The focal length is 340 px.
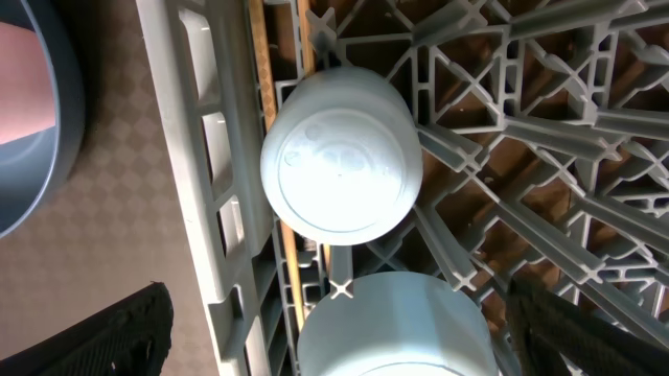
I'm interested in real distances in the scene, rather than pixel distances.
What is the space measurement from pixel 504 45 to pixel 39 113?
10.12 inches

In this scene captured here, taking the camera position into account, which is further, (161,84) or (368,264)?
(368,264)

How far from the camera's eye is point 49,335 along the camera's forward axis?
273 mm

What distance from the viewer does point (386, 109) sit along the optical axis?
0.115m

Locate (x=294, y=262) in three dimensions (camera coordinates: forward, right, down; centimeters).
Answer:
(23.7, -2.6, 5.3)

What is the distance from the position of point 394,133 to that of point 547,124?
10.3 cm

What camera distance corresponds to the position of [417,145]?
0.393 ft

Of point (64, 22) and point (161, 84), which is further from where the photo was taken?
point (64, 22)

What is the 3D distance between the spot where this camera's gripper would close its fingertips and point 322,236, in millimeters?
35

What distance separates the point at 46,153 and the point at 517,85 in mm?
301

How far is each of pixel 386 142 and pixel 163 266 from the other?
8.36 inches

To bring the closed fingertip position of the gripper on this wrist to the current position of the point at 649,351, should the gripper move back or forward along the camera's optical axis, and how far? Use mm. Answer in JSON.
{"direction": "back", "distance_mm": 36}

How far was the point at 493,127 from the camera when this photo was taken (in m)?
0.203

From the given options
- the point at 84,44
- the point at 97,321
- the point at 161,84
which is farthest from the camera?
the point at 84,44

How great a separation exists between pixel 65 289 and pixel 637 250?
1.361ft

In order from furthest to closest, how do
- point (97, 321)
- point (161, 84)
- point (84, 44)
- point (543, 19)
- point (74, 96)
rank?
point (84, 44)
point (74, 96)
point (543, 19)
point (161, 84)
point (97, 321)

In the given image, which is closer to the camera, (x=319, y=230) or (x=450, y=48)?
(x=319, y=230)

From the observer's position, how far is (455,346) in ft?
0.533

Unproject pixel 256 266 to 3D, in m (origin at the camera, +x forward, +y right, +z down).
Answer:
(0.215, -0.047, 0.051)

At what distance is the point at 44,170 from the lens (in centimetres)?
22.2

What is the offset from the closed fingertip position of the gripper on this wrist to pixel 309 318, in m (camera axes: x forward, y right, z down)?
(0.112, -0.013, 0.046)

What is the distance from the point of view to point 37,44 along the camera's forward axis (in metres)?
0.188

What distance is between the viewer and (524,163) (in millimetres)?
225

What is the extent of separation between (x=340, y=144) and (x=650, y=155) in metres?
0.206

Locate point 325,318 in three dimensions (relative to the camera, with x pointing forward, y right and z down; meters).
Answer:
(0.190, -0.003, 0.074)

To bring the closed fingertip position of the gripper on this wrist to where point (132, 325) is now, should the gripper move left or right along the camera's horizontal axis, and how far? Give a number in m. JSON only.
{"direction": "left", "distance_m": 0.048}

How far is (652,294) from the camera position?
0.233 meters
